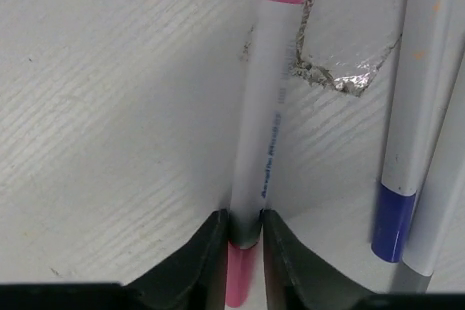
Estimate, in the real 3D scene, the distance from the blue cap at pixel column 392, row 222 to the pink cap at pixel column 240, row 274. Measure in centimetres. 6.1 centimetres
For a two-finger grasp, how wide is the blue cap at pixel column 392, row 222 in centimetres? 1.2 centimetres
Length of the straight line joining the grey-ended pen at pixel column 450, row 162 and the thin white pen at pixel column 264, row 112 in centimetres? 7.0 centimetres
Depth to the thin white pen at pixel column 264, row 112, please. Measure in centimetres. 12.9 centimetres
